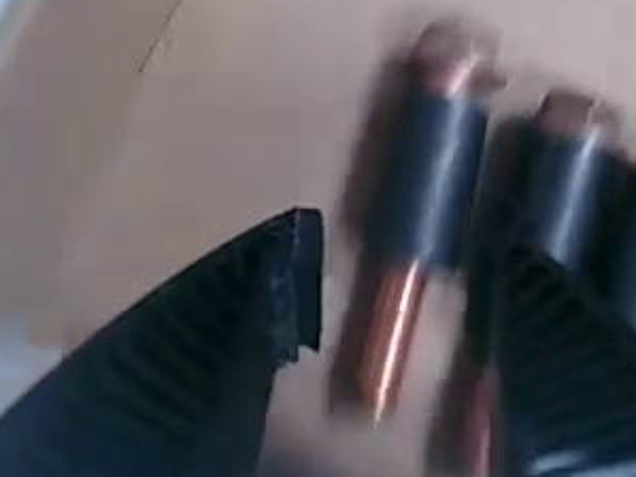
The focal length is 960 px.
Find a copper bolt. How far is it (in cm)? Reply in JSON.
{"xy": [398, 303], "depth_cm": 17.6}
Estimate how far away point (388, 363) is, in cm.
17.4
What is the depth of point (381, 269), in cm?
18.3
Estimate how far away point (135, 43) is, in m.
0.191
